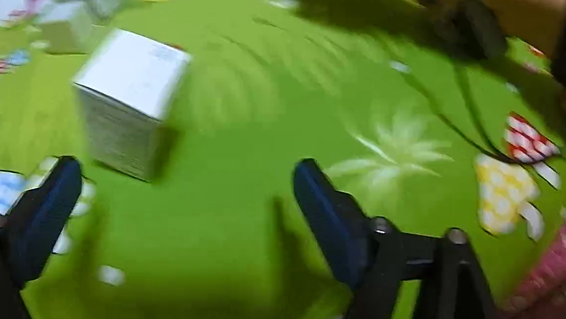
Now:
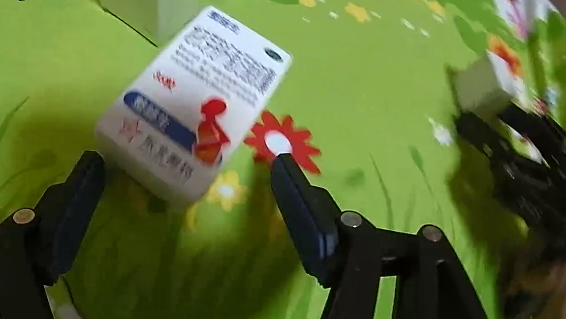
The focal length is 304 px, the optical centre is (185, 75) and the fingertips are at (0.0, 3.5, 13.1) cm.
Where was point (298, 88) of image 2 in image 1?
[166, 34]
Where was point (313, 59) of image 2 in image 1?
[173, 20]
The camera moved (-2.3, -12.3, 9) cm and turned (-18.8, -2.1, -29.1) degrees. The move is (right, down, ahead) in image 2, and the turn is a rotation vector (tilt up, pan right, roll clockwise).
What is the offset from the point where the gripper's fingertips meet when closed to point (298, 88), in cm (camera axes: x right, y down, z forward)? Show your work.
In image 1: (166, 34)
Lens distortion: small
Without the rotation = (166, 34) rotated by (18.8, 2.1, 29.1) degrees = (227, -74)
Parallax in y = -74 - 88 = -162 px
Pixels from centre = -74 - 75 = -149 px
Depth = (focal length × move down - pixels from centre × move ahead) / parallax = (304 × (-12.3) - (-149) × 9) / (-162) = (-3739.2 - (-1341)) / (-162) = -2398.2 / (-162) = 14.8 cm
Right of the camera ≈ 5.7 cm
Down from the camera ≈ 0.7 cm
From the fingertips = (right, down, depth) - fingertips = (5.7, 0.7, 14.8) - (0.0, 3.5, 13.1) = (5.7, -2.8, 1.7) cm
If I closed now, would that point be between the fingertips? no
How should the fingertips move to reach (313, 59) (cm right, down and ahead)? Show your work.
In image 1: (173, 20)
Lens distortion: small
Without the rotation = (173, 20) rotated by (18.8, 2.1, 29.1) degrees = (242, -85)
Parallax in y = -85 - 59 = -144 px
Pixels from centre = -85 - 75 = -160 px
Depth = (focal length × move down - pixels from centre × move ahead) / parallax = (304 × (-12.3) - (-160) × 9) / (-144) = (-3739.2 - (-1440)) / (-144) = -2299.2 / (-144) = 16.0 cm
Right of the camera ≈ 7.2 cm
Down from the camera ≈ -0.9 cm
From the fingertips = (right, down, depth) - fingertips = (7.2, -0.9, 16.0) - (0.0, 3.5, 13.1) = (7.2, -4.4, 2.9) cm
If I closed now, would that point be between the fingertips? no
